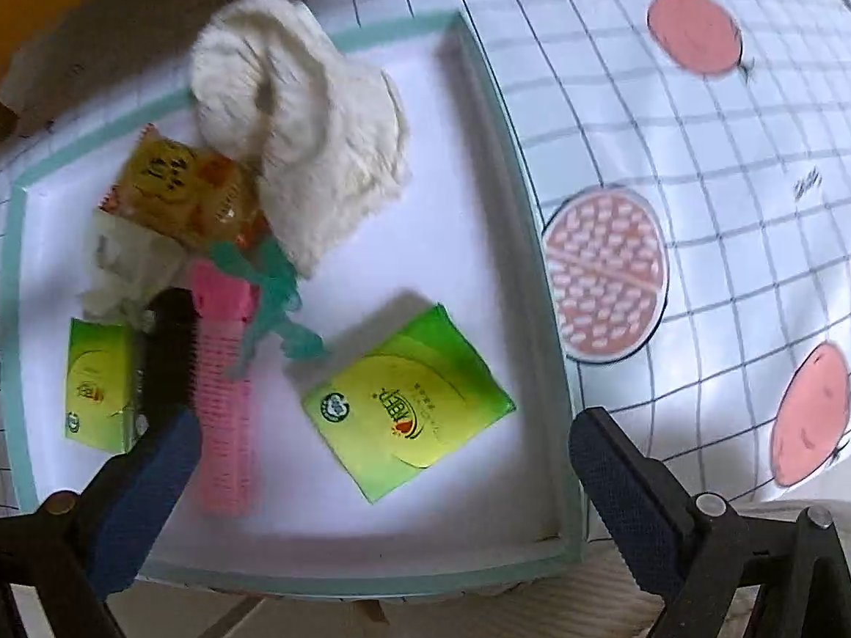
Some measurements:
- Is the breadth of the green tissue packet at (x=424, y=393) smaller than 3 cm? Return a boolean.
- False
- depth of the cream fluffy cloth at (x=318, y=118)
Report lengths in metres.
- 0.144 m
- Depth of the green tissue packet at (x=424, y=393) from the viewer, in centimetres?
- 15.1 cm
